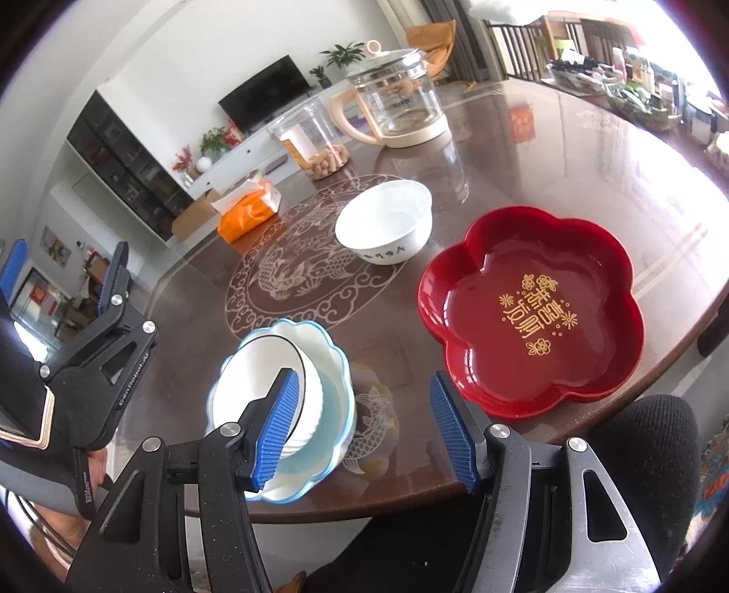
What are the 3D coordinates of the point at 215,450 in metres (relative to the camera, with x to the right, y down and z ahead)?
(-0.042, 0.043, 0.065)

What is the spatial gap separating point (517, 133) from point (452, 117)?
0.566 feet

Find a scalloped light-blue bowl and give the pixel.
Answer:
(334,413)

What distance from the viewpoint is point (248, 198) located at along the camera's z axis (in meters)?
0.537

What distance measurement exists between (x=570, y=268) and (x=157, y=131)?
3556 mm

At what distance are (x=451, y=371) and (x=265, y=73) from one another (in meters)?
3.037

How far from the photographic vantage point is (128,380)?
0.368 ft

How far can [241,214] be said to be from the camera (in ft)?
1.789

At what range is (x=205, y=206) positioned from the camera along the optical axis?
8.085ft

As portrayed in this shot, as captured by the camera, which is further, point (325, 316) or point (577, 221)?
point (325, 316)

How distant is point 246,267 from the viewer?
1.599 feet

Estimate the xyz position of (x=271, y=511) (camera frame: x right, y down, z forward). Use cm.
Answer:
(-8.9, 20.9, 21.4)

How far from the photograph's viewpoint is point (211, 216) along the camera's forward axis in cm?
255.3

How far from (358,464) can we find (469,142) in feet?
1.619

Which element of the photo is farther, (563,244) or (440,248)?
(440,248)

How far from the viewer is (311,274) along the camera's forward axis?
38.1 cm

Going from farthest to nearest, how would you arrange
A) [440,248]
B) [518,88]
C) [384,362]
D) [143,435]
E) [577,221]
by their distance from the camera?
[518,88]
[143,435]
[440,248]
[384,362]
[577,221]

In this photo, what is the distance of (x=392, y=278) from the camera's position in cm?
31.0
